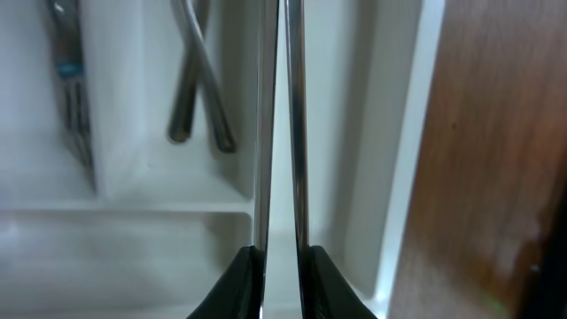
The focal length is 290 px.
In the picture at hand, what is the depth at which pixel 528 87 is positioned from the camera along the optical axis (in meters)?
0.260

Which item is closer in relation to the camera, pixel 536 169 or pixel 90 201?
pixel 90 201

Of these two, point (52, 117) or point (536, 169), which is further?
point (536, 169)

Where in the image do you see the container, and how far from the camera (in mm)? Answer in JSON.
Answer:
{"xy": [403, 177], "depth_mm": 204}

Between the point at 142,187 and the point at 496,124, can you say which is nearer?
the point at 142,187

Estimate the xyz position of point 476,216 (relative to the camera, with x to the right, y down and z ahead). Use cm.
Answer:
(19.3, 5.7, 28.7)

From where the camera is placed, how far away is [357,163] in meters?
0.248

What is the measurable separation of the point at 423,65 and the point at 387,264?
14.8 centimetres

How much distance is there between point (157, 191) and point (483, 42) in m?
0.293

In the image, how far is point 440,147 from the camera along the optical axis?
0.263m

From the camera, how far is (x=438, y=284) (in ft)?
0.993

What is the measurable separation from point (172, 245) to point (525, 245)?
0.361 metres

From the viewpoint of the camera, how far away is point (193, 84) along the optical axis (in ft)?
0.723

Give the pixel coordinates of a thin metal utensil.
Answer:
(297, 133)

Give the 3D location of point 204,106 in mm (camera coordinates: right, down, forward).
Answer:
(-63, -42, 225)

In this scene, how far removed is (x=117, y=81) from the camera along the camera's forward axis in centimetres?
19.5

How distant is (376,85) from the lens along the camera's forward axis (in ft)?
0.732

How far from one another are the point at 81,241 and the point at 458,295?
0.377 meters

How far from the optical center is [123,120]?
0.207 metres
